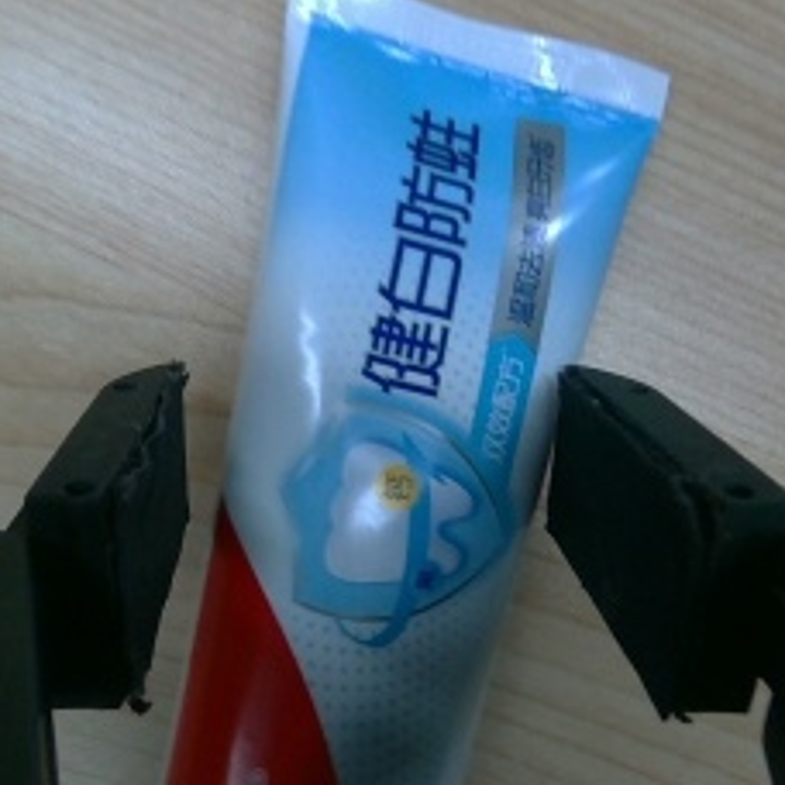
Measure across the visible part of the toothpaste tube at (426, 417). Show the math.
Real size: about 3.6 cm
Edges: (244, 372), (544, 447)
Size in pixels = sqrt((544 - 244)^2 + (447 - 372)^2) = 309 px
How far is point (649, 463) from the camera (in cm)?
7.4
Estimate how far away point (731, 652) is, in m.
0.070
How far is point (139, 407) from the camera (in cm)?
8.2
